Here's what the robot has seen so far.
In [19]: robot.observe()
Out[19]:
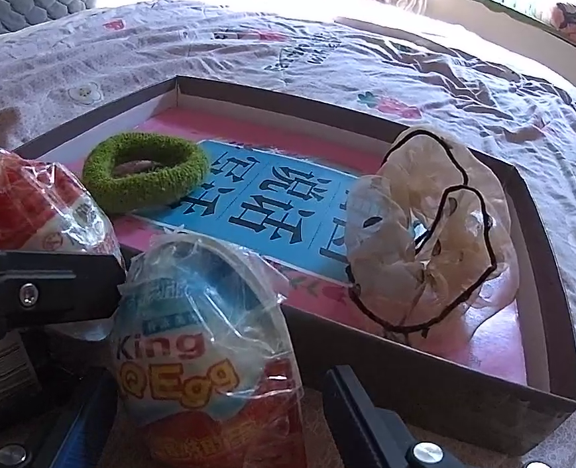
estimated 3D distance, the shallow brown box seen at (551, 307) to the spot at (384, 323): 10 centimeters
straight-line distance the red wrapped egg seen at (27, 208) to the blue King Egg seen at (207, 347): 7 centimeters
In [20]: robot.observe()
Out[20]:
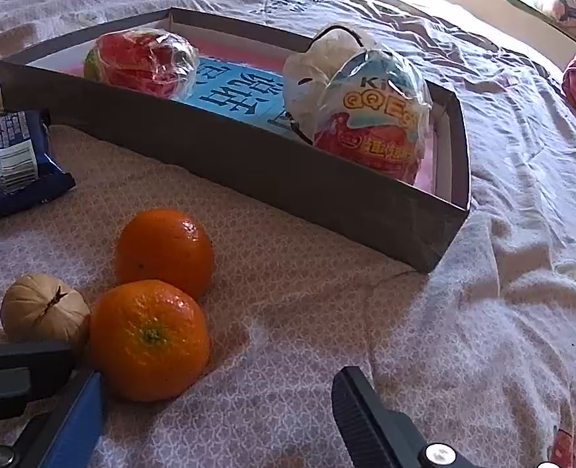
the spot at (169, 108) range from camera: 19 centimeters
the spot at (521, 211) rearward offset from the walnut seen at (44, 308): 16 centimeters
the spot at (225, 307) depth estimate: 15 centimeters
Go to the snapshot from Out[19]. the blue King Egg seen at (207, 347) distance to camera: 9 centimeters
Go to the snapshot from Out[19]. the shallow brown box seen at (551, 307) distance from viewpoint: 17 centimeters
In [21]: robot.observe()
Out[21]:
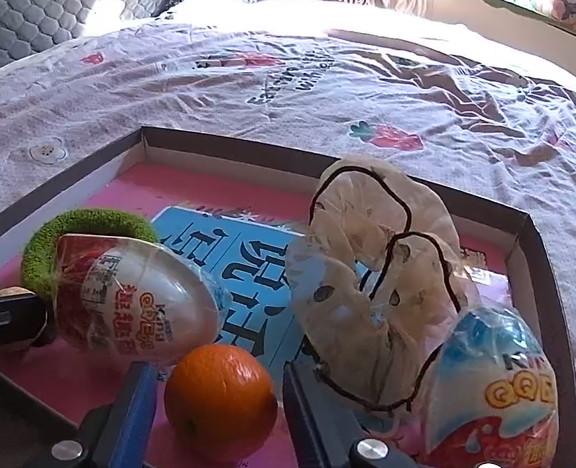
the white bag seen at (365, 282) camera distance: 16 centimeters
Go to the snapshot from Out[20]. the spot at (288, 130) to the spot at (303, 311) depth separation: 10 centimeters
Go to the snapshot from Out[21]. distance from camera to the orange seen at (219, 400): 11 centimeters
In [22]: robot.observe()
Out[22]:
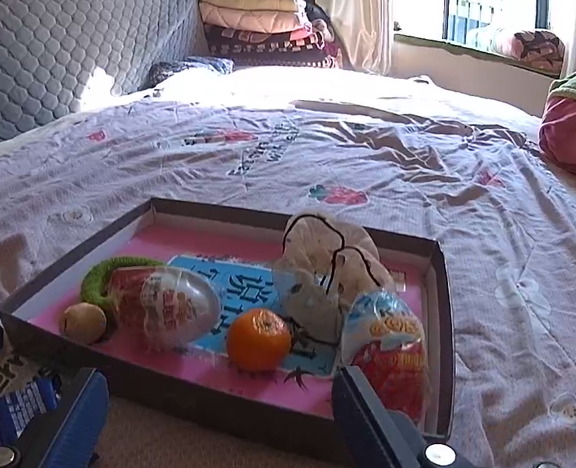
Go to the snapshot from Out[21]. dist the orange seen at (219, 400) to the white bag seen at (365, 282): 8 centimeters
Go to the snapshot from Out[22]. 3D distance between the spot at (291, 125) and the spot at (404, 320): 61 centimeters
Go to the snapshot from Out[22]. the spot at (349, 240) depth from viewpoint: 31 centimeters
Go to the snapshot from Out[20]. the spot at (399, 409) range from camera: 13 centimeters
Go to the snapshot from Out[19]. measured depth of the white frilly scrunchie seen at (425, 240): 18 centimeters
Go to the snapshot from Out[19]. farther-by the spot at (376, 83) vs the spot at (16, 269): 41 centimeters
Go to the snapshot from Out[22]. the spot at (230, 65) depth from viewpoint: 157 centimeters
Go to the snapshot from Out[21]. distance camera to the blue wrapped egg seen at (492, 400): 10 centimeters
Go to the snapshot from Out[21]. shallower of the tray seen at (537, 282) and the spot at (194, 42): The tray seen at (537, 282)
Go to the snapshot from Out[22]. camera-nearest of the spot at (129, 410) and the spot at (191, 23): The spot at (129, 410)
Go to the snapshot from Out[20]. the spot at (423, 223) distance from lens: 18 centimeters
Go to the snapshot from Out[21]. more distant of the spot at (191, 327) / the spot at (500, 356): The spot at (191, 327)
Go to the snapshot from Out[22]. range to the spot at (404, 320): 21 centimeters
